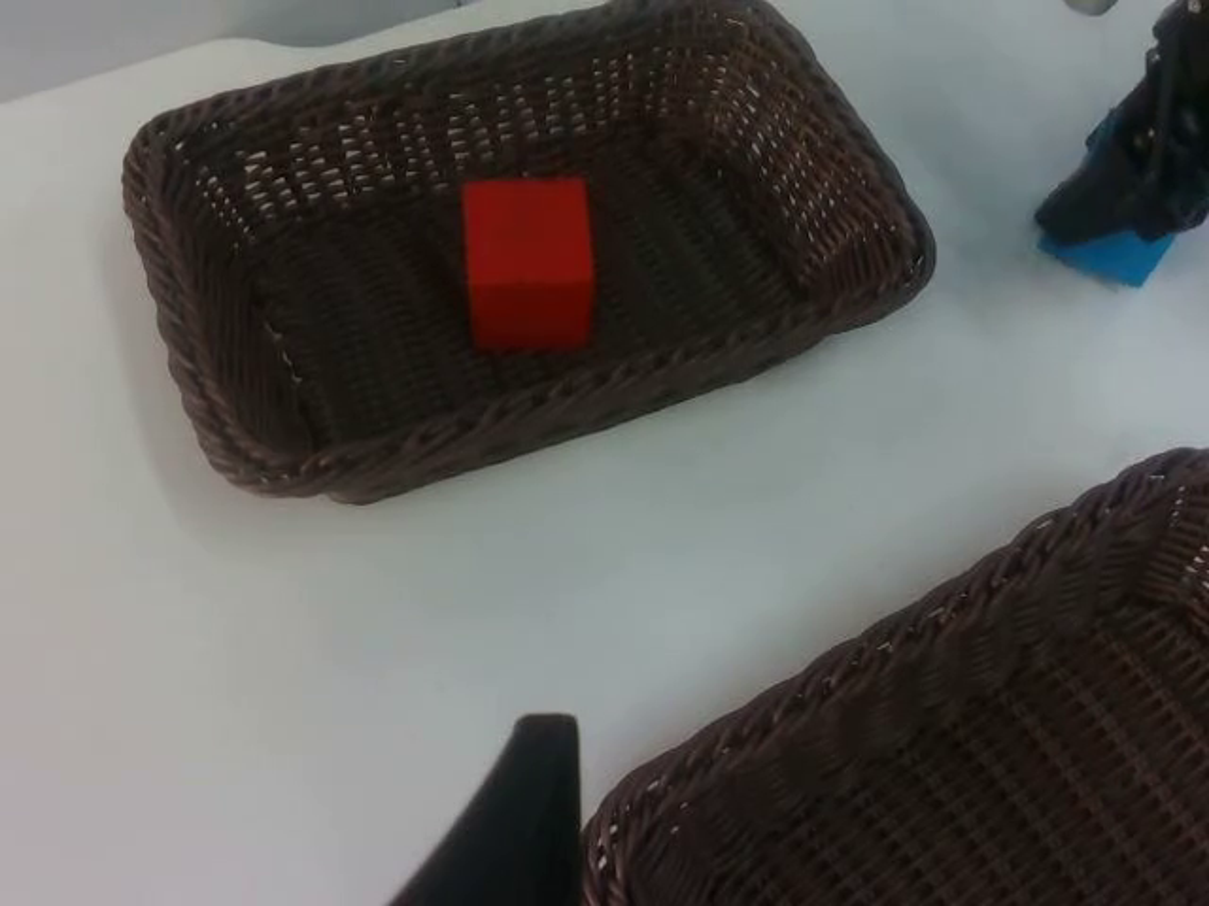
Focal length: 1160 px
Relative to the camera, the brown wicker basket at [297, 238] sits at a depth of 51.3 cm.
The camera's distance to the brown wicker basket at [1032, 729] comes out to 42.5 cm.
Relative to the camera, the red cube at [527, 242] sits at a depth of 45.1 cm.
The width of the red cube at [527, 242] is 4.8 cm.
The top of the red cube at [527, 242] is 7.1 cm above the table.
